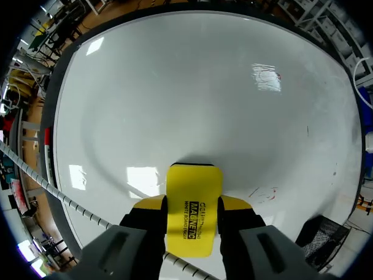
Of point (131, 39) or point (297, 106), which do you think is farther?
point (131, 39)

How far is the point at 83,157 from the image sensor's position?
5.78 inches

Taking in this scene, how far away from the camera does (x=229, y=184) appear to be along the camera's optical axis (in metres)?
0.134

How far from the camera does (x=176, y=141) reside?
140 millimetres

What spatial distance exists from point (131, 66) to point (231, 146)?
0.559ft

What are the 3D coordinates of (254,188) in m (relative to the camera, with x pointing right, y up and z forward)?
(0.081, -0.058, 0.131)

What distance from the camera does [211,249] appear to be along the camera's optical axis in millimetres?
92

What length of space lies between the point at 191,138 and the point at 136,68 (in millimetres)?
122

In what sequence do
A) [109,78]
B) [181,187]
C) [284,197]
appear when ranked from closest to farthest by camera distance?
[181,187]
[284,197]
[109,78]

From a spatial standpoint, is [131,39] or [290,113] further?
[131,39]

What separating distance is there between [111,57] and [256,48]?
232 mm

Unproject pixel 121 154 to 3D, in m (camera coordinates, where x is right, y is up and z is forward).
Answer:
(-0.080, -0.017, 0.143)

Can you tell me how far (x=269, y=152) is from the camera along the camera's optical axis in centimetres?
13.2

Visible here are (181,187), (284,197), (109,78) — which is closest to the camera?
(181,187)

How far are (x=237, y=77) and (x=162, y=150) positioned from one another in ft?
0.416

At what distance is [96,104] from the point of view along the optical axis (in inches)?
5.91

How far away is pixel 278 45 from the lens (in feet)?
0.457

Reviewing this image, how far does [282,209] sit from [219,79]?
0.197 meters

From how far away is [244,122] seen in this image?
136mm

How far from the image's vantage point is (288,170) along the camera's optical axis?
0.129 meters

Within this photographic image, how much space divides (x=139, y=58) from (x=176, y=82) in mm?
74

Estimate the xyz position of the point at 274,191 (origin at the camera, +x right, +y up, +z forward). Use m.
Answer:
(0.113, -0.066, 0.129)
